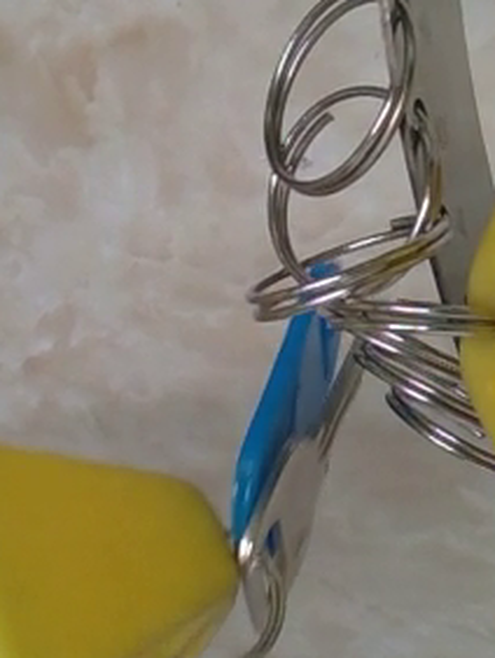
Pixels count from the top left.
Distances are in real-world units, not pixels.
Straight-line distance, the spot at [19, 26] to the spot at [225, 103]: 7.8 cm.
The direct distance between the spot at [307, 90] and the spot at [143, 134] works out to 6.2 cm.
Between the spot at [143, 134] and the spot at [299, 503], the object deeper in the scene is the spot at [143, 134].
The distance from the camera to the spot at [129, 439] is 40.7 cm.
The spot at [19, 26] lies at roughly 31.0 cm from the camera.
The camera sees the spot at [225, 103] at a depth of 29.9 cm.
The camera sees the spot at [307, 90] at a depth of 28.7 cm.
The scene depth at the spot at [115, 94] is 31.2 cm.
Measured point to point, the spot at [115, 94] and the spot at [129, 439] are 16.1 cm apart.
